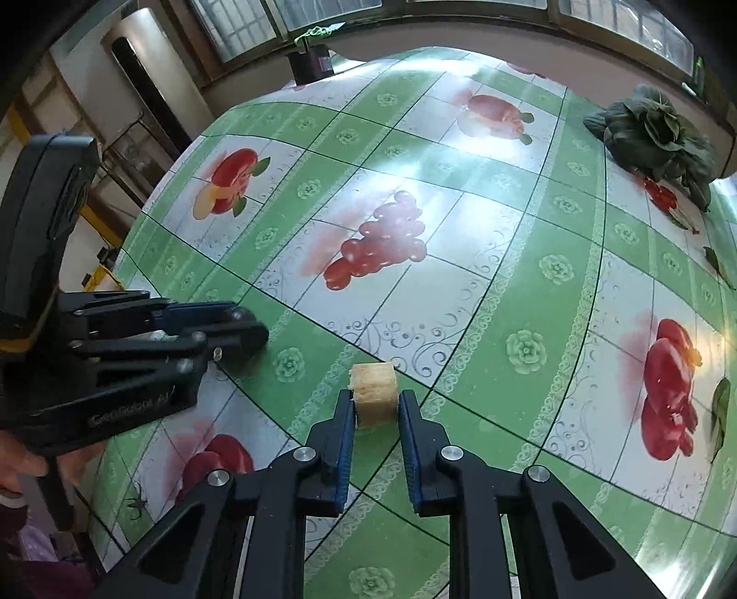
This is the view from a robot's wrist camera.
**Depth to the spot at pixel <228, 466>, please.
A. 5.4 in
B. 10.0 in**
A

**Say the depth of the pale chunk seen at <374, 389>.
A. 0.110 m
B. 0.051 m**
A

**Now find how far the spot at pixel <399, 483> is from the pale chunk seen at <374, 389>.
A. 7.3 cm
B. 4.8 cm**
B

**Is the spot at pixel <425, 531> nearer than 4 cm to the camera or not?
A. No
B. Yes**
A

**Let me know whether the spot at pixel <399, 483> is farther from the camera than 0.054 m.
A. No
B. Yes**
B

